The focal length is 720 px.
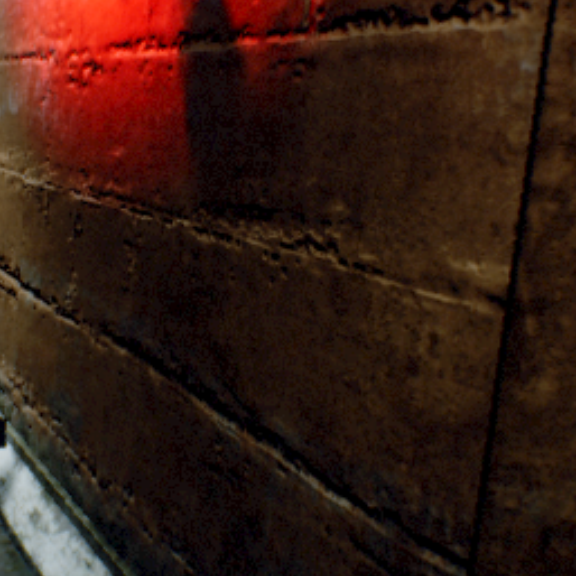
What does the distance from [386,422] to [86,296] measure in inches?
36.9

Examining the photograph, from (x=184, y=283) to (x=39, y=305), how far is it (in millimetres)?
764

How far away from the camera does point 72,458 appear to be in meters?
1.76

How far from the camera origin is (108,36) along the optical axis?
1.52 m

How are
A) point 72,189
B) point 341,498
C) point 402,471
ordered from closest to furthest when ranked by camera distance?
1. point 402,471
2. point 341,498
3. point 72,189

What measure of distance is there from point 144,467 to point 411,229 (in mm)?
842

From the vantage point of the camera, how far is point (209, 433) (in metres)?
1.29

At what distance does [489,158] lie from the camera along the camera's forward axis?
2.74 feet

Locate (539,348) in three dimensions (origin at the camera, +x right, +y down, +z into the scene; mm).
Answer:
(263, 60, 823)

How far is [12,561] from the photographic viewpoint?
1.78m

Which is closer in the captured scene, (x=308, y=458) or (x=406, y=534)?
(x=406, y=534)

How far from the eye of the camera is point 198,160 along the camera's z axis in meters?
1.27

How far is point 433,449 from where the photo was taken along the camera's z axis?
0.92 m

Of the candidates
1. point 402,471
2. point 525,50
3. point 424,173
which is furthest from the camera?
point 402,471

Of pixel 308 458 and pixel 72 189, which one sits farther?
pixel 72 189

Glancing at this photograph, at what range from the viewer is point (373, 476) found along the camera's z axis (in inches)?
39.1

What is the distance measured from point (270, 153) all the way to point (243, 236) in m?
0.15

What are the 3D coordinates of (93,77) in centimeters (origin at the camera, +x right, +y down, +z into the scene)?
(-46, -49, 159)

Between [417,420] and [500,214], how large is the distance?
0.27 metres

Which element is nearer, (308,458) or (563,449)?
(563,449)

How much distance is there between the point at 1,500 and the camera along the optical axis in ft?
6.38

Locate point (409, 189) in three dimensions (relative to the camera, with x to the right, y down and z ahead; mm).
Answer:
(145, -127, 914)

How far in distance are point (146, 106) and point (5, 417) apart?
1224 millimetres
